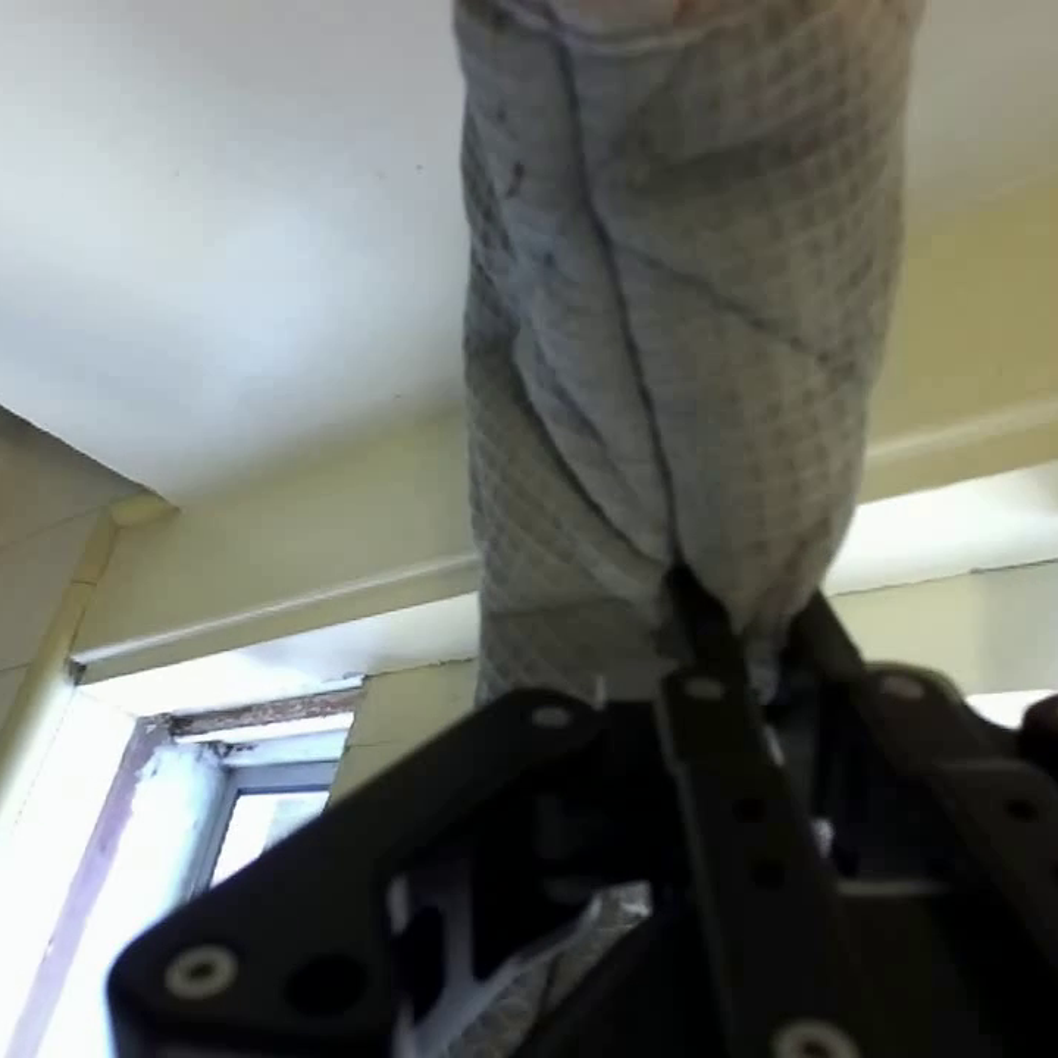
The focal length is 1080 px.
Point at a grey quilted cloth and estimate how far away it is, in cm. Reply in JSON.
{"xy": [685, 122], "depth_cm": 12.4}
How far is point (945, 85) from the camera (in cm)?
28.9
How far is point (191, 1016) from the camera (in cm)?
7.9
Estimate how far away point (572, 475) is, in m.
0.160
